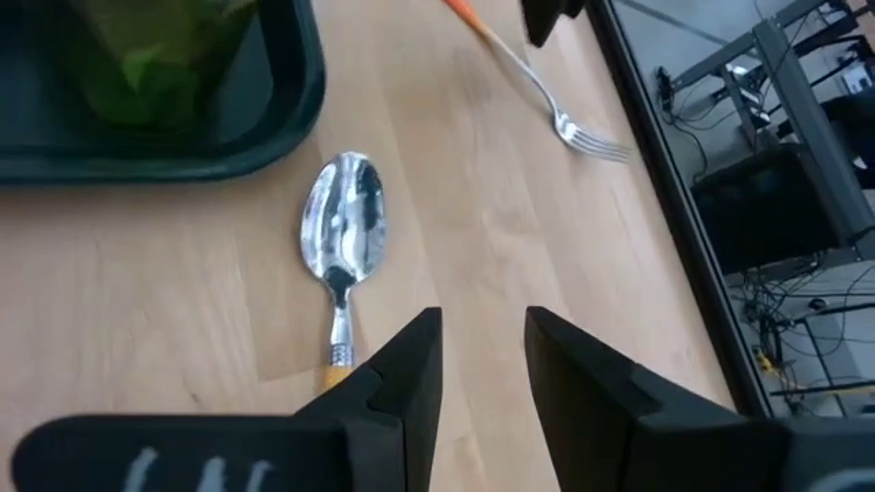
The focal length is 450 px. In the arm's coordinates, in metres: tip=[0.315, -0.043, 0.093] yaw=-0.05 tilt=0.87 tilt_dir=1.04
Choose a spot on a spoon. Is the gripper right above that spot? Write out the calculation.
Spoon: at (345, 220)
Where the gripper would land: (348, 367)
Offset right in the picture ≈ -0.012 m
Offset up in the picture ≈ 0.061 m
Picture right, in the arm's axes = (cos(yaw), sin(yaw)) = (cos(-0.05), sin(-0.05)) = (0.999, -0.050)
Picture up, in the arm's axes = (-sin(yaw), cos(yaw)) = (0.050, 0.999)
Move = offset right · picture right + offset up · picture up = -0.012 · (0.999, -0.050) + 0.061 · (0.050, 0.999) = (-0.009, 0.062) m
New position = tip + move = (0.315, -0.043) + (-0.009, 0.062) = (0.306, 0.019) m
Length of the move = √((-0.009)² + 0.062²) = 0.063 m
Lined up (within 0.02 m)? 0.063 ≥ 0.02, so no
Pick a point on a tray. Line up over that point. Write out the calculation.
Tray: at (59, 148)
Where the gripper would land: (348, 367)
Offset right in the picture ≈ -0.117 m
Offset up in the picture ≈ 0.069 m
Picture right, in the arm's axes = (cos(yaw), sin(yaw)) = (cos(-0.05), sin(-0.05)) = (0.999, -0.050)
Picture up, in the arm's axes = (-sin(yaw), cos(yaw)) = (0.050, 0.999)
Move = offset right · picture right + offset up · picture up = -0.117 · (0.999, -0.050) + 0.069 · (0.050, 0.999) = (-0.113, 0.075) m
New position = tip + move = (0.315, -0.043) + (-0.113, 0.075) = (0.202, 0.032) m
Length of the move = √((-0.113)² + 0.075²) = 0.136 m
Lined up before moving (within 0.02 m)? 0.136 ≥ 0.02, so no
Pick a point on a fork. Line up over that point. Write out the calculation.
Fork: at (579, 138)
Where the gripper would land: (348, 367)
Offset right in the picture ≈ 0.170 m
Offset up in the picture ≈ 0.183 m
Picture right, in the arm's axes = (cos(yaw), sin(yaw)) = (cos(-0.05), sin(-0.05)) = (0.999, -0.050)
Picture up, in the arm's axes = (-sin(yaw), cos(yaw)) = (0.050, 0.999)
Move = offset right · picture right + offset up · picture up = 0.170 · (0.999, -0.050) + 0.183 · (0.050, 0.999) = (0.179, 0.174) m
New position = tip + move = (0.315, -0.043) + (0.179, 0.174) = (0.494, 0.131) m
Length of the move = √(0.179² + 0.174²) = 0.250 m
Lined up before moving (within 0.02 m)? 0.250 ≥ 0.02, so no
